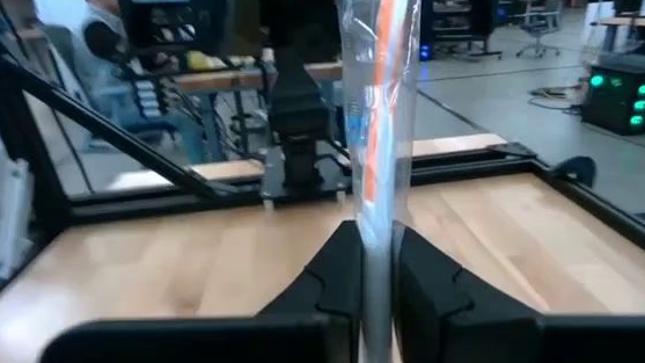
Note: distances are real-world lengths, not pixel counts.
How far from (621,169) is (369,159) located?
2.91m

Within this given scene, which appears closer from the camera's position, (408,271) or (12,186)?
(408,271)

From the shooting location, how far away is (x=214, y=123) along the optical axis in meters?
1.91

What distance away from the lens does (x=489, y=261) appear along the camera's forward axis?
404 millimetres

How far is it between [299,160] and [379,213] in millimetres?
461

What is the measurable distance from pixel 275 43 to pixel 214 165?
556mm

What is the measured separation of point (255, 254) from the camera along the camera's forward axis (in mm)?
460

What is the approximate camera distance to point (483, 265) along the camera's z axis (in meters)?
0.40

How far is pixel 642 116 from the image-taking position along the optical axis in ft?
8.98

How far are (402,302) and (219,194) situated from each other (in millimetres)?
507

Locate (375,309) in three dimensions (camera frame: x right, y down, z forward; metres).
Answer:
(0.012, 0.029, 0.087)

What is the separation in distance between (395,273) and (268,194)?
18.45 inches

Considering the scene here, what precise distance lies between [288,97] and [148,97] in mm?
1610

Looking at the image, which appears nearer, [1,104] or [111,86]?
[1,104]

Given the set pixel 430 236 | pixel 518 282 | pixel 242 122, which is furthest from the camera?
pixel 242 122

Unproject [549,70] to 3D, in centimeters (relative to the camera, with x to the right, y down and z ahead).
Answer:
(301.0, -147.2, 477.7)

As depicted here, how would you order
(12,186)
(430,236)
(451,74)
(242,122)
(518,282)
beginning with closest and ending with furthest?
(518,282) → (430,236) → (12,186) → (242,122) → (451,74)

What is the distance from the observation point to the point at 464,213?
0.50 meters

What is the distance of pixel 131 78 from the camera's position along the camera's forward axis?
5.927 ft

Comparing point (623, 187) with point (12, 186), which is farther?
point (623, 187)

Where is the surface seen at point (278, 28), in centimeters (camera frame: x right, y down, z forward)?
(-2.2, -7.8, 19.1)

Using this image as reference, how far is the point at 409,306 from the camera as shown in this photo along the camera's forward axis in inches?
3.12

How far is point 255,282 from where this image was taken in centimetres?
41.3
